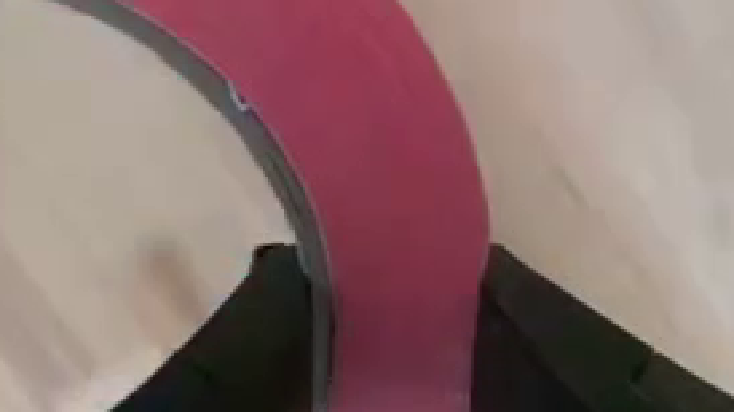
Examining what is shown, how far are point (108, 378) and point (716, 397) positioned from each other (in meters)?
0.221

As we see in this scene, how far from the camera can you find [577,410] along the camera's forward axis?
72 millimetres

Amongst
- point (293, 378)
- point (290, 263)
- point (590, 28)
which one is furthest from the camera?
point (590, 28)

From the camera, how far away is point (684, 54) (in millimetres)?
222

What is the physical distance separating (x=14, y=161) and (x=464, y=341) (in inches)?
7.40

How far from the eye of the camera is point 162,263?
250 millimetres

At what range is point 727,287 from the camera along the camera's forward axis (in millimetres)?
236

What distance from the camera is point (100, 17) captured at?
84 millimetres

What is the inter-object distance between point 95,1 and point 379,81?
2.9 cm

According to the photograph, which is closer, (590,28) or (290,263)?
(290,263)

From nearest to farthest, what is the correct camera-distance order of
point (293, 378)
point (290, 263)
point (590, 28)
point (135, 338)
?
point (293, 378)
point (290, 263)
point (590, 28)
point (135, 338)

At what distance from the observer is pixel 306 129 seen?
0.291 feet

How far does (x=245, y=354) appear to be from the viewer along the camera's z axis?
76 millimetres

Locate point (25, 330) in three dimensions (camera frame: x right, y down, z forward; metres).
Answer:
(-0.104, 0.038, 0.261)

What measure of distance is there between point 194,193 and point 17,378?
0.085 m

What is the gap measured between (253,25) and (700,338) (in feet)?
0.633

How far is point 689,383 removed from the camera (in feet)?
0.240

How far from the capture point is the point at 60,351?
0.857ft

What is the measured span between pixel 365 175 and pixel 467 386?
0.029 metres

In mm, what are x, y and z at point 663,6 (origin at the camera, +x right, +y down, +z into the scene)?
(74, -50, 219)

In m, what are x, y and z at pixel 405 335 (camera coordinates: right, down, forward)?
(0.004, 0.014, 0.099)

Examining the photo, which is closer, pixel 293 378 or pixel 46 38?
pixel 293 378

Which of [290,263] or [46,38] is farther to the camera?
[46,38]
